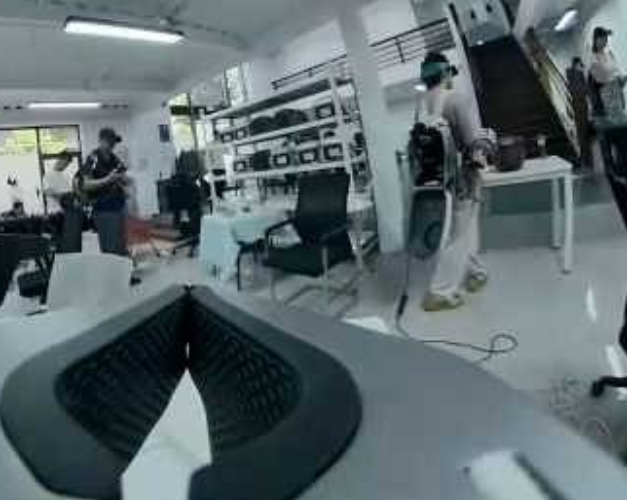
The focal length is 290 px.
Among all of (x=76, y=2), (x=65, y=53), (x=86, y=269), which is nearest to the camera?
(x=86, y=269)

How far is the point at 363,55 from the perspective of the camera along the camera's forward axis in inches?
111.82

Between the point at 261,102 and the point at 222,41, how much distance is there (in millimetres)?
1028

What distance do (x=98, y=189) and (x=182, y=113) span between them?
3.319 meters

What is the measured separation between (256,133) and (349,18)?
1737 millimetres

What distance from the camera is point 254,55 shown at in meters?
3.444

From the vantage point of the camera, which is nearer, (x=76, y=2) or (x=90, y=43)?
(x=76, y=2)

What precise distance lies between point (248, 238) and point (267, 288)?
1.709ft

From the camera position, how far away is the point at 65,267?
96.2 cm

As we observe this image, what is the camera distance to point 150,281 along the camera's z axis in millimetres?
3086

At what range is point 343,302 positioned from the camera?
2479 mm

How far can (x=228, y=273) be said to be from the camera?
283.1cm

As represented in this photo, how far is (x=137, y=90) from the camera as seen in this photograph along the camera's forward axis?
11.854ft

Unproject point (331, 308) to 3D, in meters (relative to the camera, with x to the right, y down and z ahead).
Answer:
(0.143, 0.436, 2.405)

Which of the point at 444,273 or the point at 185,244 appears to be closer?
the point at 444,273

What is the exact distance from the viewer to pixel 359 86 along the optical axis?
295.9 cm

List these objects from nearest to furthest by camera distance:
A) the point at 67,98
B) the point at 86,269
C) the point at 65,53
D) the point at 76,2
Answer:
1. the point at 86,269
2. the point at 76,2
3. the point at 65,53
4. the point at 67,98

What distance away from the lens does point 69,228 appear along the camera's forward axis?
1935 mm

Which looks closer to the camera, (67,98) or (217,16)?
(217,16)

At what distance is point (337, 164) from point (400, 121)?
663.0cm

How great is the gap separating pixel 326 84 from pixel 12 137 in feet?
18.321

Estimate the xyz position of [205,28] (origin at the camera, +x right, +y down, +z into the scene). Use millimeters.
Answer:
(-1138, -2631, 2677)

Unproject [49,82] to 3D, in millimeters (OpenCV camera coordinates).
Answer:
(-3614, -2157, 2488)
